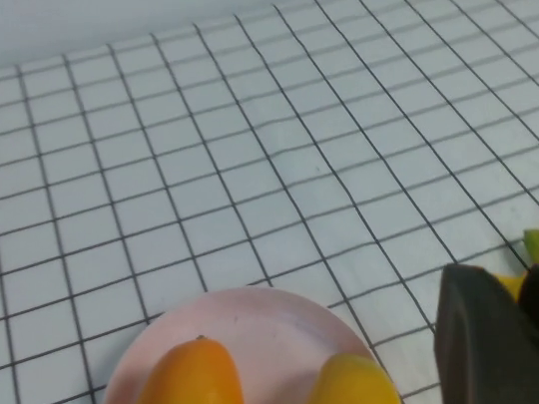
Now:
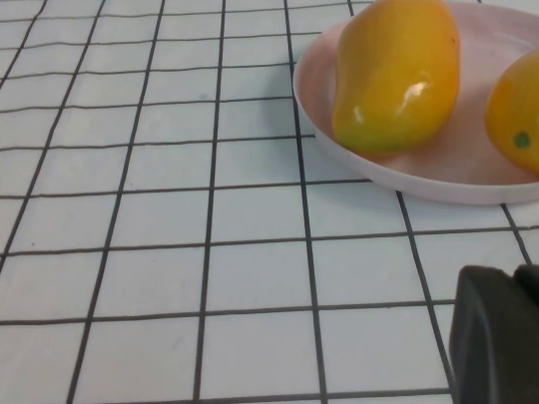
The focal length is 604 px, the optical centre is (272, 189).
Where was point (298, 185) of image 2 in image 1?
out of view
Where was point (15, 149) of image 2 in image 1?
out of view
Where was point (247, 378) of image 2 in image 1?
out of view
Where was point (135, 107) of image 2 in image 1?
out of view
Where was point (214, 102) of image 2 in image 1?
out of view
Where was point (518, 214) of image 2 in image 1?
out of view
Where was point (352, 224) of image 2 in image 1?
out of view
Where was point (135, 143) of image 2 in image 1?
out of view
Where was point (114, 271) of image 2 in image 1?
out of view
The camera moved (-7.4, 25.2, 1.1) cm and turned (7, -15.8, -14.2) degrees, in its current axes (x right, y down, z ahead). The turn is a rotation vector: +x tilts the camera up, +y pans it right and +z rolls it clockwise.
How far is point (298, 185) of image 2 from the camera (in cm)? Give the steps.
In image 1: out of view, so can't triangulate
Depth by eye ~ 31.8 cm
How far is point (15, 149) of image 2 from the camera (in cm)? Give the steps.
In image 1: out of view, so can't triangulate
Depth by eye ~ 34.9 cm
